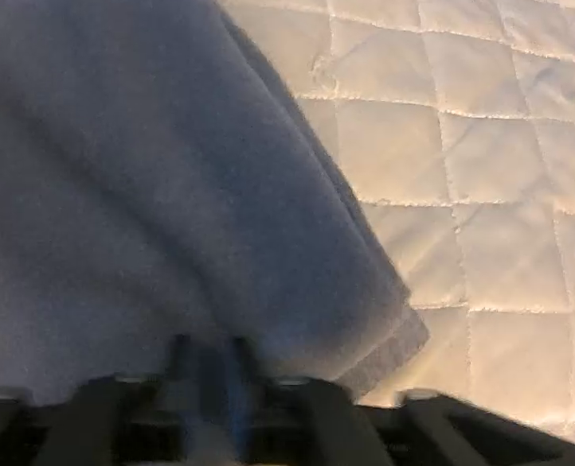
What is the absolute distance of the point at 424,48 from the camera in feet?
0.860

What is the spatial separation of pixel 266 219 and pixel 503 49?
186 millimetres

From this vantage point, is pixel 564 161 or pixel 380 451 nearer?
pixel 380 451

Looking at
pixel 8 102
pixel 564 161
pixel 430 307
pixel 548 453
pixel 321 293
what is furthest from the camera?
pixel 564 161

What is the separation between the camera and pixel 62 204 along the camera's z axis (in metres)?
0.158

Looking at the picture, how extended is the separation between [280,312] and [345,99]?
0.127 m

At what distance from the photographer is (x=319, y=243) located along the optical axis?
0.148m

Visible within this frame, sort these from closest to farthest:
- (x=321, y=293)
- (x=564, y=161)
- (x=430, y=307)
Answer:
(x=321, y=293) → (x=430, y=307) → (x=564, y=161)

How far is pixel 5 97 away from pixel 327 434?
161 mm

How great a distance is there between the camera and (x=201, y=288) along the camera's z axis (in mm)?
153

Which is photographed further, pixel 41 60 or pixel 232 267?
pixel 41 60

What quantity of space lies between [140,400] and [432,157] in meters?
0.179

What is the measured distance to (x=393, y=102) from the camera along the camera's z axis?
0.815ft

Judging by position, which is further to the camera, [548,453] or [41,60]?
[41,60]

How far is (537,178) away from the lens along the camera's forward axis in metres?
0.244

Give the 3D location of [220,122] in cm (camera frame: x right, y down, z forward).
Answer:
(-1.8, -3.0, 15.6)

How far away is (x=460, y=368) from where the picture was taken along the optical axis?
21.0 centimetres

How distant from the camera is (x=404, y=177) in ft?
0.775

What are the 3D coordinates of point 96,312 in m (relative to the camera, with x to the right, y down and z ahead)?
(-0.051, 0.022, 0.154)

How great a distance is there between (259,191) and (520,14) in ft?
0.697

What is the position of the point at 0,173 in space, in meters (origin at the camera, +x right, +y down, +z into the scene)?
(-0.088, -0.018, 0.165)

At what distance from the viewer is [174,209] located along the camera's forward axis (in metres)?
0.154

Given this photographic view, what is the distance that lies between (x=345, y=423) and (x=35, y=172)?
4.81 inches
